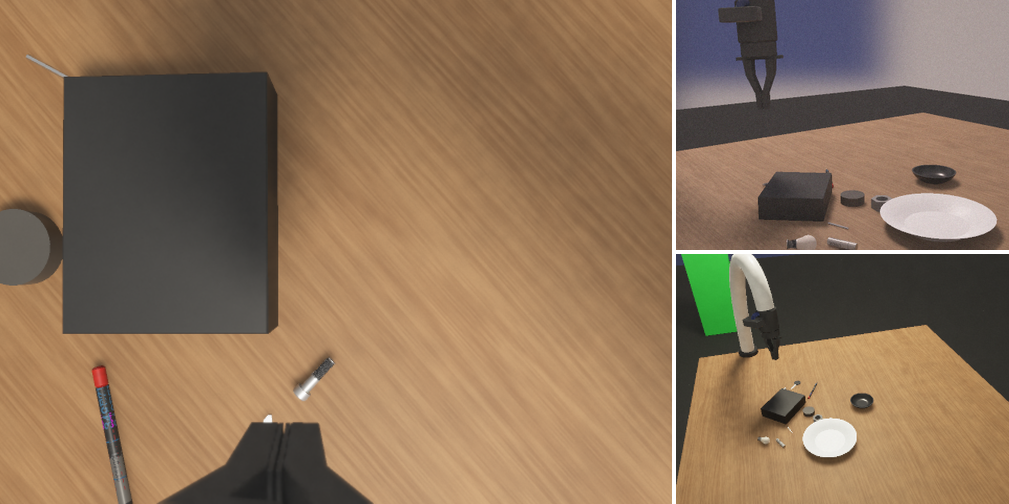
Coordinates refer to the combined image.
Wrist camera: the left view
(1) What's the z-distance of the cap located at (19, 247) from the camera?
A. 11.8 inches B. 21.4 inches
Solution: A
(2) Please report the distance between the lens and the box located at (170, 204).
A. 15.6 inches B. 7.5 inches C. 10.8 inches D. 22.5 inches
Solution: C
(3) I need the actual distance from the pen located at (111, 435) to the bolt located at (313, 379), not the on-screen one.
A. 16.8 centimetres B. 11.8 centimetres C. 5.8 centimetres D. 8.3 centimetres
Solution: B
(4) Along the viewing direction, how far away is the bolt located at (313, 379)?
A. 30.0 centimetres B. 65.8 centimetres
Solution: A
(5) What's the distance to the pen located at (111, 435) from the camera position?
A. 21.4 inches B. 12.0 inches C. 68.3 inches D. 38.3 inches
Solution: B
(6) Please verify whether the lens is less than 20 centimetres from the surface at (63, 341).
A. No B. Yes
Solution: A
